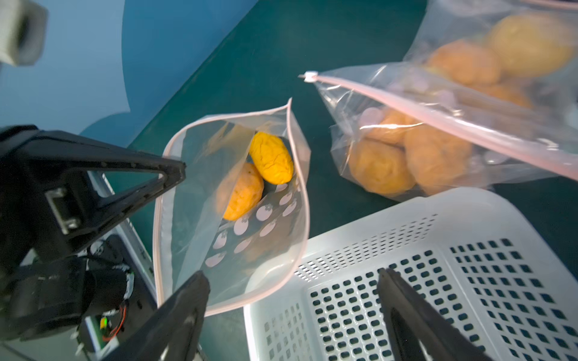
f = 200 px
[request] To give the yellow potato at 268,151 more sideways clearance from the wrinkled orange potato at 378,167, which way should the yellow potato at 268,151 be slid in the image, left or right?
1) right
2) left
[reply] 2) left
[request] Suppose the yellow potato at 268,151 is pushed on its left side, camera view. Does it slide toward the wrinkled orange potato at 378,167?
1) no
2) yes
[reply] 2) yes
